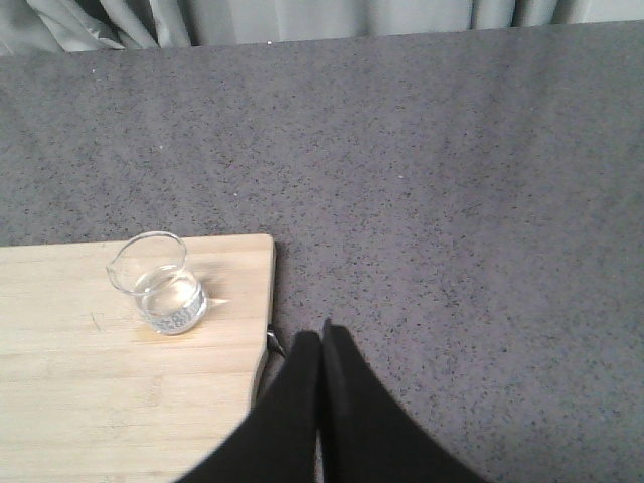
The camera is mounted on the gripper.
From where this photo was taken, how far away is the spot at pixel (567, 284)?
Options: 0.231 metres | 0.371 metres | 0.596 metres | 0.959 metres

0.371 metres

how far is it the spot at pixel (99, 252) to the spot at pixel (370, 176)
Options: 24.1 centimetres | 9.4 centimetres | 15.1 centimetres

24.1 centimetres

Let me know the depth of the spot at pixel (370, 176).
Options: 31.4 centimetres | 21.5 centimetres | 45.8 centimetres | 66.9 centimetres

45.8 centimetres

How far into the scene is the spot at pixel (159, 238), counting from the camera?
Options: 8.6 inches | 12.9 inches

12.9 inches

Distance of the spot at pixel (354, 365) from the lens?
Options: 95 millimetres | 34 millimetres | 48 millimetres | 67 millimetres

95 millimetres

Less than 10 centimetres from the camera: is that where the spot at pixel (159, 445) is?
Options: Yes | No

No

